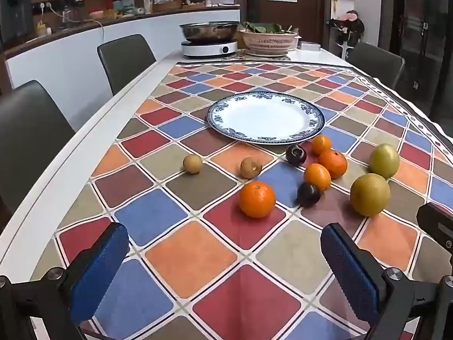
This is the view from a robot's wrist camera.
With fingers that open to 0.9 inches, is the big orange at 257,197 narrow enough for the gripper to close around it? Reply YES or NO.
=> NO.
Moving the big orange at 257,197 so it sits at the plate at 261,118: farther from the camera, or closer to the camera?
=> farther
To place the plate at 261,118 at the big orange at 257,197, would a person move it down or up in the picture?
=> down
